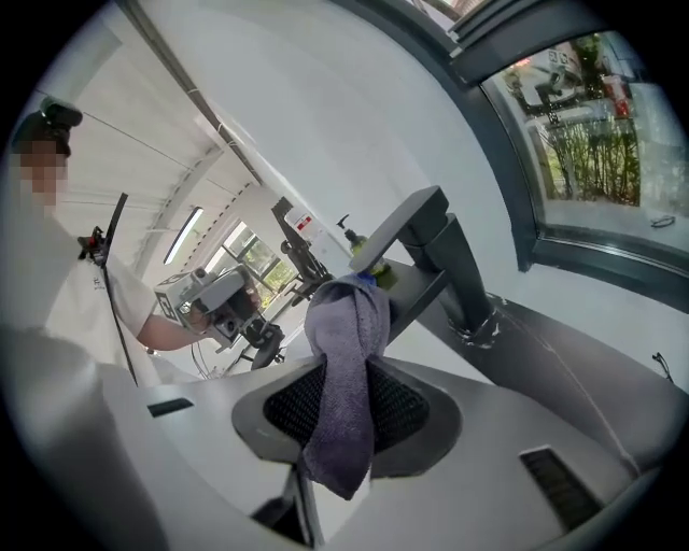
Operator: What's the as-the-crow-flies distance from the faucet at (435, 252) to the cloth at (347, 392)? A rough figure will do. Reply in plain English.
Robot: From the faucet at (435, 252) to the cloth at (347, 392) it is 12 centimetres.
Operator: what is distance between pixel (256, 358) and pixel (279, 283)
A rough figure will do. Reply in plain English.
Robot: Measured in 3D, the distance from pixel (256, 358) to pixel (279, 283) is 293 centimetres.
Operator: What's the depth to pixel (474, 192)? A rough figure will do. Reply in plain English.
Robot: Measured from the camera, pixel (474, 192) is 28 centimetres away.
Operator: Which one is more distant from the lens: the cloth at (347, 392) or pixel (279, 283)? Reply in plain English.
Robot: Of the two, the cloth at (347, 392) and pixel (279, 283), the farther is pixel (279, 283).
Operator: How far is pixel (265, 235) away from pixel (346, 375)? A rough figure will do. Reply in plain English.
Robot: The real-world distance between pixel (265, 235) and pixel (346, 375) is approximately 421 centimetres.
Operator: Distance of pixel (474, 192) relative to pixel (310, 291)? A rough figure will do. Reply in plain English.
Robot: Pixel (474, 192) lies at a distance from pixel (310, 291) of about 229 centimetres.
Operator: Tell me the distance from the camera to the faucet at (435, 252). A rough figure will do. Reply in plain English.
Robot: The faucet at (435, 252) appears at a camera distance of 12 centimetres.
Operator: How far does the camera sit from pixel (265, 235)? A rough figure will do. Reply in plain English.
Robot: The image puts pixel (265, 235) at a depth of 363 centimetres.
